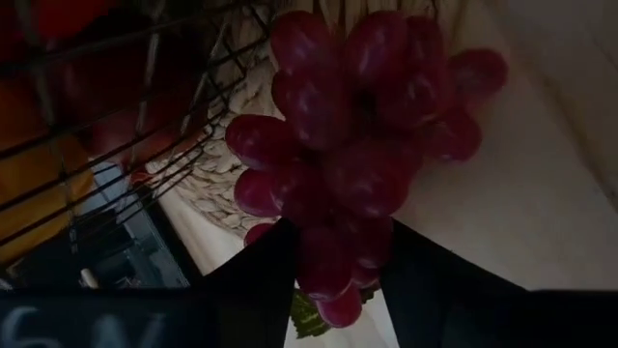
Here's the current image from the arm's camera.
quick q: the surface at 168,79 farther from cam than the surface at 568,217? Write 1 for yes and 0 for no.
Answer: 1
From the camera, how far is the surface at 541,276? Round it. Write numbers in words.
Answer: Twelve centimetres.
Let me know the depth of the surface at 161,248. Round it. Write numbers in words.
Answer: Thirty-eight centimetres.
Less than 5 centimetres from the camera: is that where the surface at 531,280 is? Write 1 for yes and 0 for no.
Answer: 0
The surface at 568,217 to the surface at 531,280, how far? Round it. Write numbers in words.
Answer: Three centimetres.
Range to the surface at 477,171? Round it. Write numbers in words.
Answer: Twelve centimetres.
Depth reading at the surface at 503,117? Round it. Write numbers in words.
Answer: Eleven centimetres.
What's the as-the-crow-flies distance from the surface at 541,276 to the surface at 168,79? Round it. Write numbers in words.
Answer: Eighteen centimetres.
